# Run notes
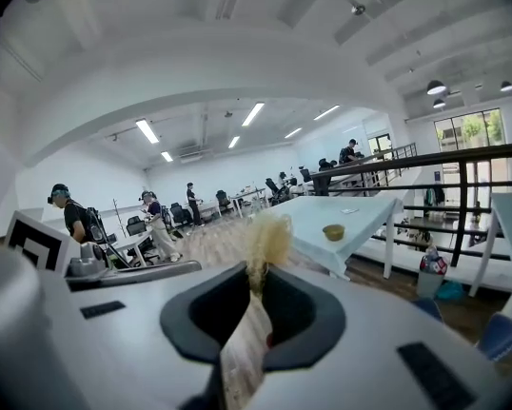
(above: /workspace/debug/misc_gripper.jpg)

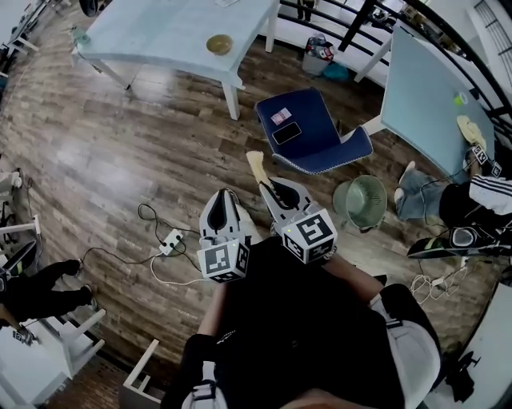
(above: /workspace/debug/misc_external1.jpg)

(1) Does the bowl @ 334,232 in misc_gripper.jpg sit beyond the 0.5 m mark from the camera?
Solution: yes
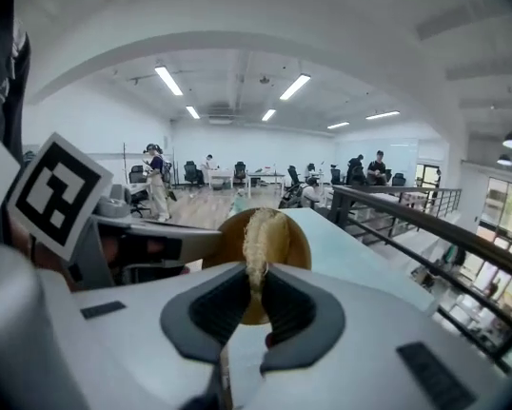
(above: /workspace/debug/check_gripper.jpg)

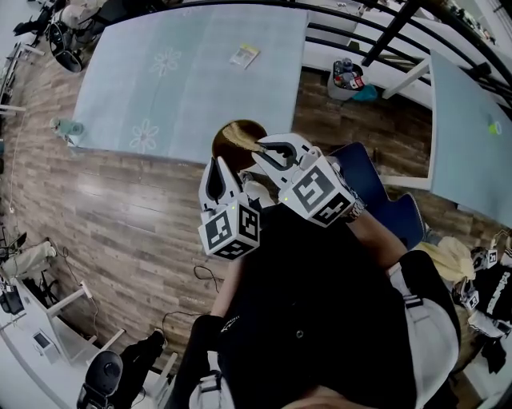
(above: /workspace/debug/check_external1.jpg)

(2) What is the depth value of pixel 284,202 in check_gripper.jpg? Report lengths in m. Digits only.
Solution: 2.72
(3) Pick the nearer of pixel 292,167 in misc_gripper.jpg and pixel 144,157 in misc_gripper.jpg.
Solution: pixel 144,157 in misc_gripper.jpg
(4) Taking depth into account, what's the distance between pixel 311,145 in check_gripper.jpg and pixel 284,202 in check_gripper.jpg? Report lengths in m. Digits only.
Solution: 4.50
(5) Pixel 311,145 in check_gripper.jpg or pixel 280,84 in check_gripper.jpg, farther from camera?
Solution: pixel 311,145 in check_gripper.jpg
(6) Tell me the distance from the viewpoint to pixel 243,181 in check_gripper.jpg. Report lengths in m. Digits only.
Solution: 6.32
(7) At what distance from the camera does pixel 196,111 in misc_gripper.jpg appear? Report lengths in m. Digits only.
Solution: 3.32
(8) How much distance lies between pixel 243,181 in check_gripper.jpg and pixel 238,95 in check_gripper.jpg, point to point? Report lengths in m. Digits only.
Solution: 3.46
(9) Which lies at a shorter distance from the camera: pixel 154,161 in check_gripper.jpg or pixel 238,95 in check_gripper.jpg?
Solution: pixel 154,161 in check_gripper.jpg
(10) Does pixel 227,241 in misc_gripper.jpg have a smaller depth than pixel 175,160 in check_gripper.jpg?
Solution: yes
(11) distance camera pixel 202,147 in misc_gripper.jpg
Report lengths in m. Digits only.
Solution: 5.66
